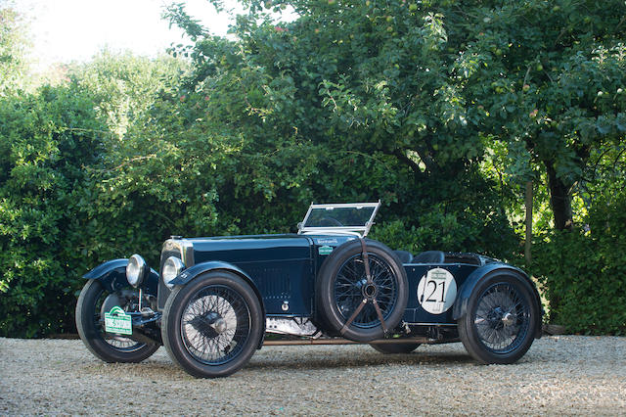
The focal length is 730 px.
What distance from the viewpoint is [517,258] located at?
10.2 m

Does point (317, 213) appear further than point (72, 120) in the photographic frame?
No

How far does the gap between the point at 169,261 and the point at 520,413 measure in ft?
10.3

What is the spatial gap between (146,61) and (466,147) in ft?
100.0

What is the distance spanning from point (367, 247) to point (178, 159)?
3.85 metres

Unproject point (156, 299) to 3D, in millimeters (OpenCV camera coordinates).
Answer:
(-1449, 835, 6730)

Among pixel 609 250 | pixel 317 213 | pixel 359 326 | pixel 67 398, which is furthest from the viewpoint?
pixel 609 250

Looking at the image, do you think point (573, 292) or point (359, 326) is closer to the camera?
point (359, 326)

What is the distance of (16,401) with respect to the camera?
15.7 feet

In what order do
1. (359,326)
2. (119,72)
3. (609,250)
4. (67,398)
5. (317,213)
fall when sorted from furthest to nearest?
(119,72) → (609,250) → (317,213) → (359,326) → (67,398)

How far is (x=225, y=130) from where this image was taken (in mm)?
9844

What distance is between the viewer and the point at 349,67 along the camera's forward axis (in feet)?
33.8

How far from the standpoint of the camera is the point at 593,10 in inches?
355

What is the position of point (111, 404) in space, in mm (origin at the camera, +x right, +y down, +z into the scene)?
(-1283, 1251, 4652)

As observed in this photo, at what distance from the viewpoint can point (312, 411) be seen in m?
4.49

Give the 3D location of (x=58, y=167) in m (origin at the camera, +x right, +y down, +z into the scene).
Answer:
(-3.47, -0.55, 9.92)

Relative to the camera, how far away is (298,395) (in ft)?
16.4

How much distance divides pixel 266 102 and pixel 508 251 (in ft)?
13.2

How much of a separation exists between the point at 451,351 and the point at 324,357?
4.96 feet

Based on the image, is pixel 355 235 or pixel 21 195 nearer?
pixel 355 235

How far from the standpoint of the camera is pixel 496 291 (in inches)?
272

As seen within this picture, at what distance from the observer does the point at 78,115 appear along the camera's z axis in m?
10.2

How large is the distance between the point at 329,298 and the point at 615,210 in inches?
194
